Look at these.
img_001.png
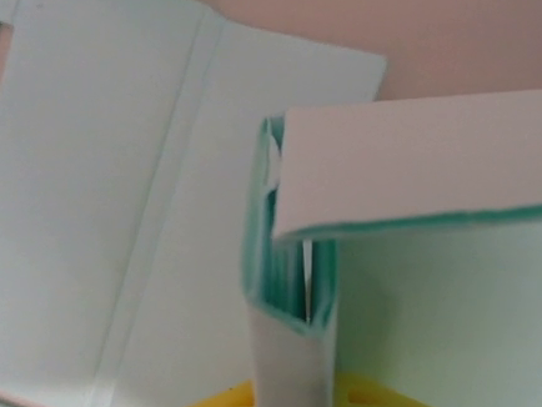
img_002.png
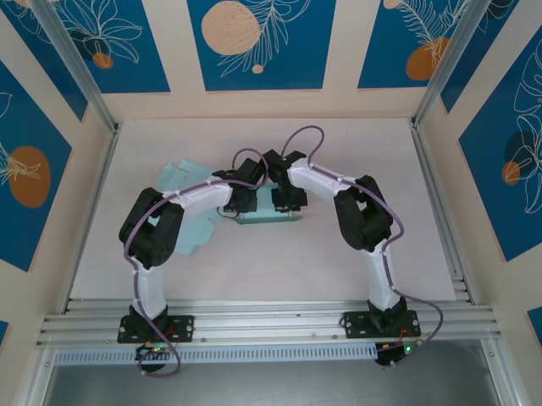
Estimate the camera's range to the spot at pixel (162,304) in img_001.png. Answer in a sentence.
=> From the lens, the spot at pixel (162,304) in img_001.png is about 0.11 meters away.
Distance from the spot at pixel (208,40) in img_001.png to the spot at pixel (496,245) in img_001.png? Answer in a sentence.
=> The real-world distance between the spot at pixel (496,245) in img_001.png and the spot at pixel (208,40) in img_001.png is approximately 0.08 meters.
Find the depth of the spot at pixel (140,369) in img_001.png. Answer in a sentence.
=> The distance from the camera to the spot at pixel (140,369) in img_001.png is 0.12 meters.
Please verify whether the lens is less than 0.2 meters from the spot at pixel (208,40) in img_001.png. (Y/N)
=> Y.
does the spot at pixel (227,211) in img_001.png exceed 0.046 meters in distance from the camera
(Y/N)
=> Y.
